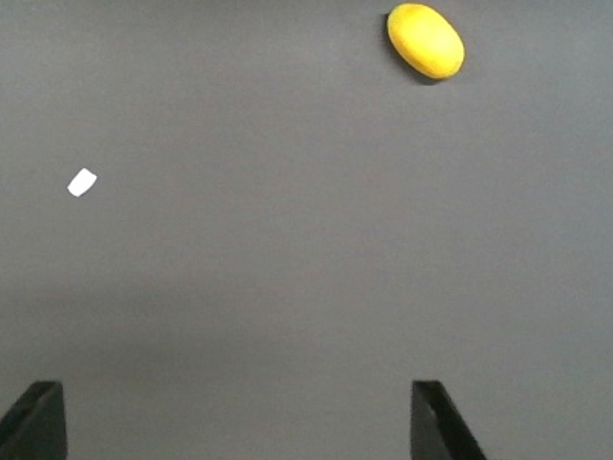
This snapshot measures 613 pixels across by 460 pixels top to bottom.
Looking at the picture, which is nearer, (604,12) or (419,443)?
(419,443)

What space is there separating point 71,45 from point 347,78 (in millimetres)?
258

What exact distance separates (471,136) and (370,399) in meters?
0.286

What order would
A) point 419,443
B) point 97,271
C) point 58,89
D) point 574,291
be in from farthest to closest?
point 574,291
point 97,271
point 58,89
point 419,443

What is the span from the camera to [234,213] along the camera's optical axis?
585mm

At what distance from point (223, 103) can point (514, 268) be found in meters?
0.331

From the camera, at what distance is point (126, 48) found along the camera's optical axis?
54.0cm

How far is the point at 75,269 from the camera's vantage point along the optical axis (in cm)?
58.3

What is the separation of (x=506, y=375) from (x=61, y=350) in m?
0.453

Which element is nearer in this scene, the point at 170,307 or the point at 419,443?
the point at 419,443

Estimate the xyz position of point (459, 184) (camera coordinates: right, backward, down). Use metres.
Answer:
(0.148, -0.597, -0.045)

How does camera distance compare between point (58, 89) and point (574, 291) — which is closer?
point (58, 89)

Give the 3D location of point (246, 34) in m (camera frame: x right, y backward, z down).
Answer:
(-0.055, -0.548, -0.181)

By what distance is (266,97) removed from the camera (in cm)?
56.2

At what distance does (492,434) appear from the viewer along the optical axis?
695mm

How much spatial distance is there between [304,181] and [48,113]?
0.249m

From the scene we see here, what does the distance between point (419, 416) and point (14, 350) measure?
0.561m

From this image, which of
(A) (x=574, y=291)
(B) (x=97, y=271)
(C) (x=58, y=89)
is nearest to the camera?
(C) (x=58, y=89)

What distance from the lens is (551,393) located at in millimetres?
665

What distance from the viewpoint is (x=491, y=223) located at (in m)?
0.611

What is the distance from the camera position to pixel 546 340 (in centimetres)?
64.8

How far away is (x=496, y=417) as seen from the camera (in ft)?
2.198

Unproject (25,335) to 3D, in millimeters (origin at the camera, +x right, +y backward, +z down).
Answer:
(-278, -596, 104)
